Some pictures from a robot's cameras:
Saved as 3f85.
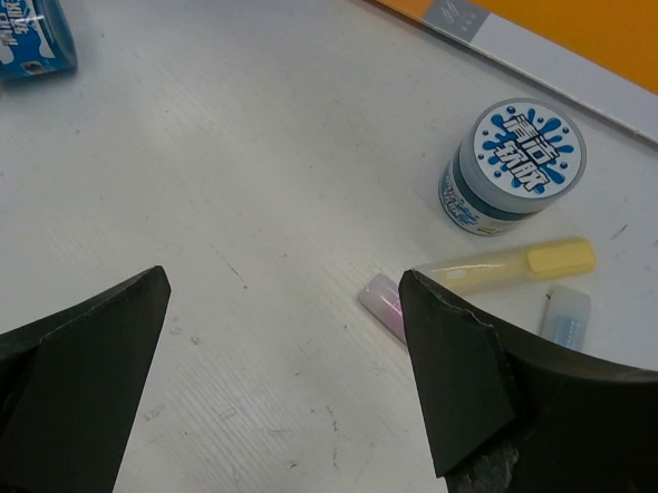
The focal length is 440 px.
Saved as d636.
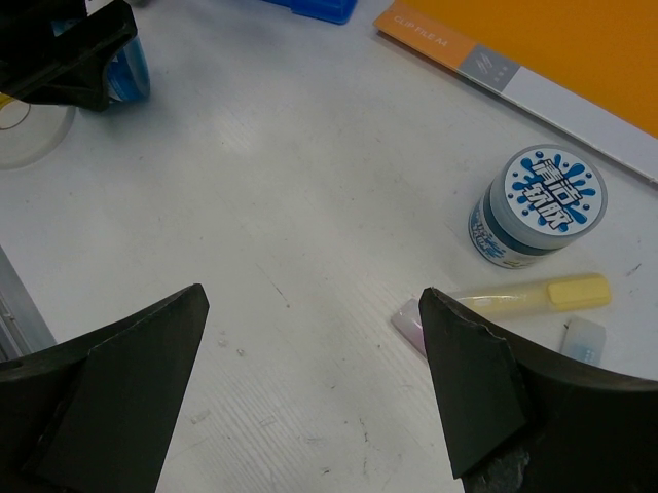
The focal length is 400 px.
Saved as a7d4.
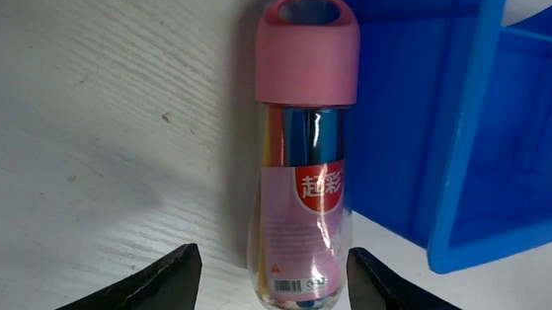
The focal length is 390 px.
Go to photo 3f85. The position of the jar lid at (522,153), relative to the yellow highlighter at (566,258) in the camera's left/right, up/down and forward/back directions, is 4.6cm to the left, 6.0cm up and 3.5cm back.
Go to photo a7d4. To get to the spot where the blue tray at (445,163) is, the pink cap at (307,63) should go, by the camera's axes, 4.5cm to the right, 3.9cm down and 1.4cm back.
